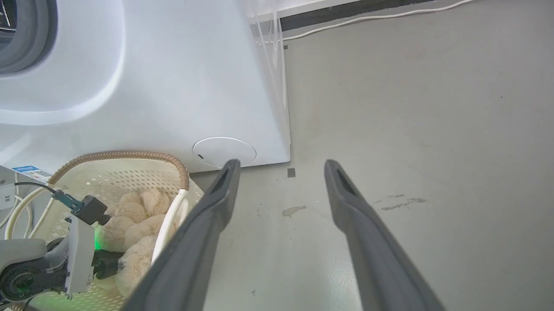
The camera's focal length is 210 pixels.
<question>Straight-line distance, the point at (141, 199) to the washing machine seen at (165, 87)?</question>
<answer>12 in</answer>
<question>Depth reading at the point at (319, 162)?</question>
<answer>18 in</answer>
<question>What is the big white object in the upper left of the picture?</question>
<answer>It is a washing machine.</answer>
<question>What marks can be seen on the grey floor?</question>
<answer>The floor has a few dark, brownish scuffs or worn patches.</answer>
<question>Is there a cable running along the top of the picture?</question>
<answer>Yes, a thin white cable runs along the top.</answer>
